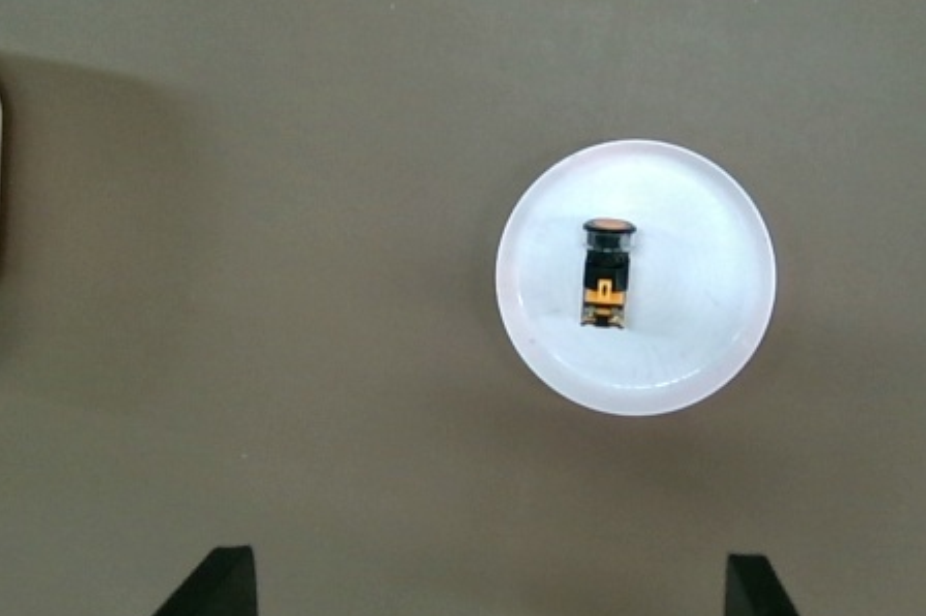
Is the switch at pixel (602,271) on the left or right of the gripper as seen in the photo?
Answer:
right
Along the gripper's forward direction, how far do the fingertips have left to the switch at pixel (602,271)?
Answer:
about 35.4 cm
